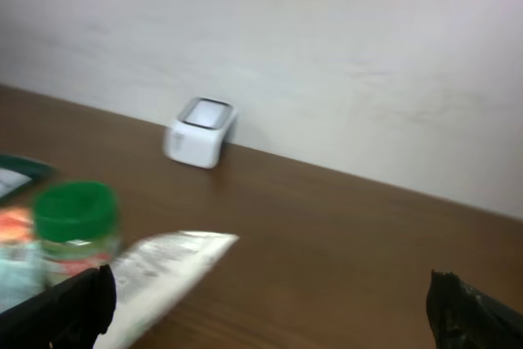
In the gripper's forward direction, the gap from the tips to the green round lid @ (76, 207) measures 16 centimeters.
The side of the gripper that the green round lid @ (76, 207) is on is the left.
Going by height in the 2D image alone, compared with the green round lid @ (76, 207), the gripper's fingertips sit lower.
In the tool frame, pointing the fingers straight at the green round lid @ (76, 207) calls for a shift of 16 centimeters left and 7 centimeters down.
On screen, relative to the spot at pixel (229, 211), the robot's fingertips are lower.
